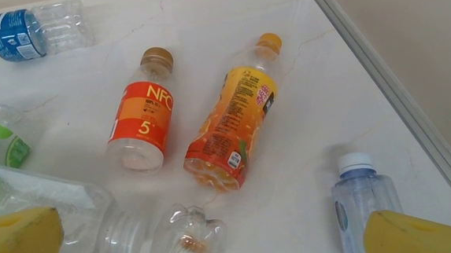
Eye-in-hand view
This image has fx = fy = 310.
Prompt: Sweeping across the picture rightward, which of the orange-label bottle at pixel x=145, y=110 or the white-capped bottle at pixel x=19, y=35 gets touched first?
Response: the white-capped bottle

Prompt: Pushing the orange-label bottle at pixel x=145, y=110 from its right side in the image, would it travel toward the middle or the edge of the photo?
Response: the edge

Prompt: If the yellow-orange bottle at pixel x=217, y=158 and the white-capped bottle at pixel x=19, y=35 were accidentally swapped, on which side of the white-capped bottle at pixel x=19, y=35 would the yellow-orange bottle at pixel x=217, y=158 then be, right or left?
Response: left

